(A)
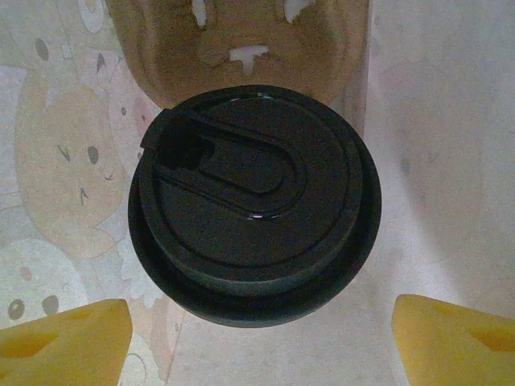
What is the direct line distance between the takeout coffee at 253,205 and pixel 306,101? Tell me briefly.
Close to 4.6 cm.
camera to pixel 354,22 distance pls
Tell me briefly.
About 14.3 cm.
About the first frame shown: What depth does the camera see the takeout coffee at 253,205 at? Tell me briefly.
It's 9.9 cm away.
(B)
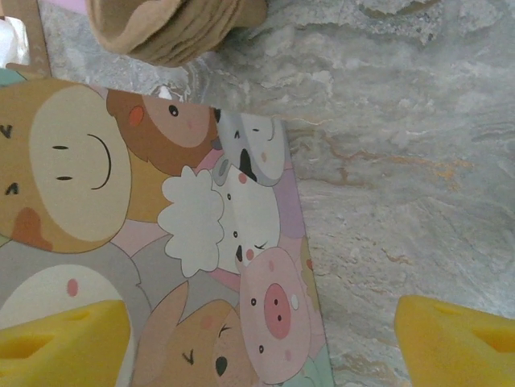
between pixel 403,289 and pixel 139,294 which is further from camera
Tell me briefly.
Pixel 403,289, I'd say.
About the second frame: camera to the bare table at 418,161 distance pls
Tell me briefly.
Approximately 15.3 cm.
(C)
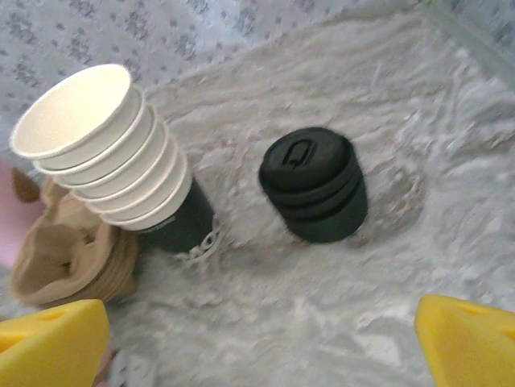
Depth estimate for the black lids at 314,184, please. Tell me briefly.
The depth is 24.9 cm.
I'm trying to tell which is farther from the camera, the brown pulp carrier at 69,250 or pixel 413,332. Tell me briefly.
the brown pulp carrier at 69,250
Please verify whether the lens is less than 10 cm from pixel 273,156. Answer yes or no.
no
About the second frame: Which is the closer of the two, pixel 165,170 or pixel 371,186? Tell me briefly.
Pretty sure it's pixel 165,170.
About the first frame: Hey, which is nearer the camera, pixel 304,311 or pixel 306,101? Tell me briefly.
It looks like pixel 304,311 is nearer.
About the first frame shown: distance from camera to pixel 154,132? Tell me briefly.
Its depth is about 10.3 cm.
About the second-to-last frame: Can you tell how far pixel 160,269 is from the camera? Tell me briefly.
The camera is 11.8 cm from pixel 160,269.
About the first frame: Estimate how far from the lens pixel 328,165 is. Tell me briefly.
10.4 cm, roughly.
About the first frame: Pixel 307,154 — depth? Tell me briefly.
Around 10.6 cm.
